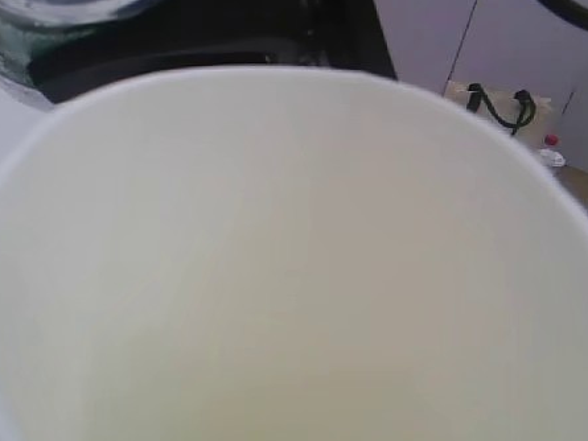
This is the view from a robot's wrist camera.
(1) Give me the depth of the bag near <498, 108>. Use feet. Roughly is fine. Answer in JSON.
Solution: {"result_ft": 7}
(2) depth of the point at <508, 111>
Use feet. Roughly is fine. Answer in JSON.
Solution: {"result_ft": 7}
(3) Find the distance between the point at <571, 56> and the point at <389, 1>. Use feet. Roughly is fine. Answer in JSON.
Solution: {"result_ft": 2}
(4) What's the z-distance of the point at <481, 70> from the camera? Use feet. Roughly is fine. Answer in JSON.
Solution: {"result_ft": 7}
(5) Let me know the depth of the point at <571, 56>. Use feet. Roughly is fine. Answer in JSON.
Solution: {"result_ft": 7}
